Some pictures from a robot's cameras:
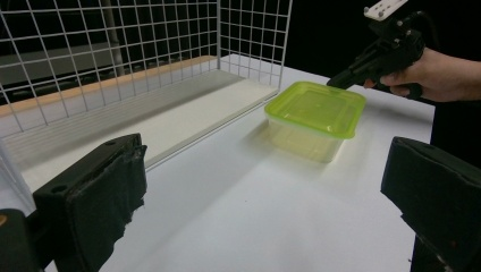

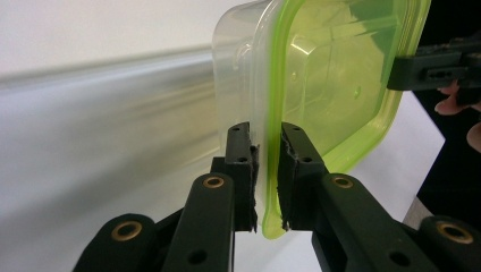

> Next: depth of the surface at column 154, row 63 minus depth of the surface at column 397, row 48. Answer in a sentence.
I'd say 27 millimeters.
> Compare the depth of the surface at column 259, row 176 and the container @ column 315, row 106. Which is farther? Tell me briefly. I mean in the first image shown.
The container @ column 315, row 106.
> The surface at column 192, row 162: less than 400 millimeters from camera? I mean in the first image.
yes
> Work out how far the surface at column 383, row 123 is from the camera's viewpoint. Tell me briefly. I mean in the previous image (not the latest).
About 407 millimeters.
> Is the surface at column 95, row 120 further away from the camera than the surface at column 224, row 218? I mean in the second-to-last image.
yes
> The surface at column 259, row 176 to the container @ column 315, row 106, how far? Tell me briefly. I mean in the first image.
Looks like 146 millimeters.
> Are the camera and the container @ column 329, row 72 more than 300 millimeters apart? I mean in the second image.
no
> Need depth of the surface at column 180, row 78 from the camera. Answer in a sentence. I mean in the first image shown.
The surface at column 180, row 78 sits about 491 millimeters away.
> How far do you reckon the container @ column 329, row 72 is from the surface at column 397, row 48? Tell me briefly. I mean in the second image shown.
Estimated: 55 millimeters.
